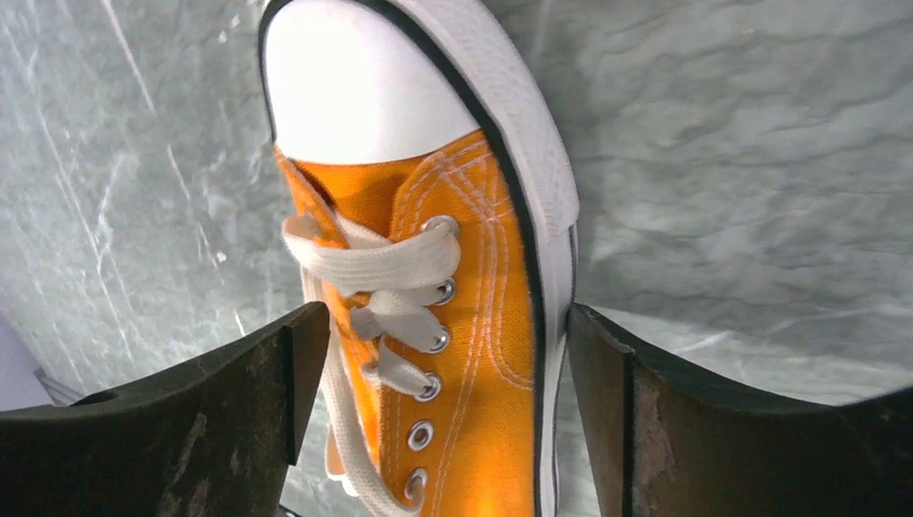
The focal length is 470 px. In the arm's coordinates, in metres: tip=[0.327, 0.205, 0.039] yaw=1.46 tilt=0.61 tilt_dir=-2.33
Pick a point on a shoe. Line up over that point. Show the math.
Shoe: pixel (429, 236)
Spot straight below the gripper: (447, 314)
Error right in the picture ≈ 0.007 m, after correcting for the viewing angle (in raw pixels, the point is left of the landing spot)
Error up in the picture ≈ 0.038 m
Picture right, in the arm's axes = (cos(yaw), sin(yaw)) = (cos(1.46), sin(1.46)) = (0.111, 0.994)
Picture up, in the arm's axes = (-sin(yaw), cos(yaw)) = (-0.994, 0.111)
Move = error right × picture right + error up × picture up = 0.007 × (0.111, 0.994) + 0.038 × (-0.994, 0.111) = (-0.037, 0.011) m
Goal = tip + move = (0.327, 0.205) + (-0.037, 0.011) = (0.290, 0.216) m
Distance to move = √((-0.037)² + 0.011²) = 0.039 m
Lined up to begin with (within 0.02 m)? 0.039 ≥ 0.02, so no
